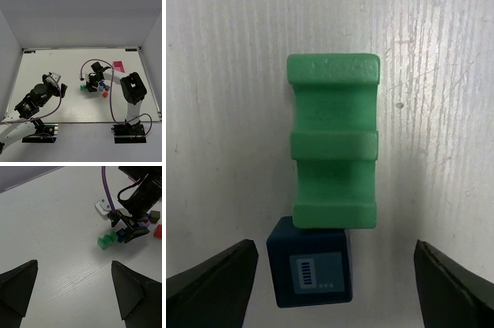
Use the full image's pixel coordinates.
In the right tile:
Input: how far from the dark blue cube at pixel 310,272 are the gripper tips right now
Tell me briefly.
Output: Right now, the dark blue cube at pixel 310,272 is 0.023 meters from the gripper tips.
